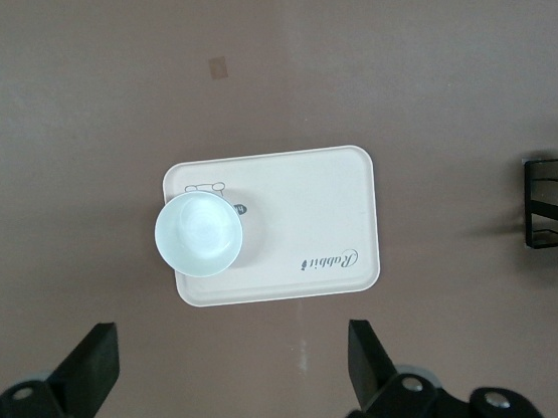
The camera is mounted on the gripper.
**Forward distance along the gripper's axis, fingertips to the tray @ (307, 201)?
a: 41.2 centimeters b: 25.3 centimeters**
a: 41.2 centimeters

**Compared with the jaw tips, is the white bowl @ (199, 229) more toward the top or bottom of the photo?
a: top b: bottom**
a: top

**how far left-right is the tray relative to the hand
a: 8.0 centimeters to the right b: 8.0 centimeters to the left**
a: 8.0 centimeters to the right

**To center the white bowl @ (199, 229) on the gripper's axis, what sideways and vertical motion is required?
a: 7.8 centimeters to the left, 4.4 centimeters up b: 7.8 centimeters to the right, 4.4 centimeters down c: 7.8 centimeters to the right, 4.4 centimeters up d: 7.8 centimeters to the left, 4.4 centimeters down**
d: 7.8 centimeters to the left, 4.4 centimeters down

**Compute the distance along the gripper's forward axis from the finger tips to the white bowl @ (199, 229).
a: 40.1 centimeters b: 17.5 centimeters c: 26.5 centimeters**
a: 40.1 centimeters

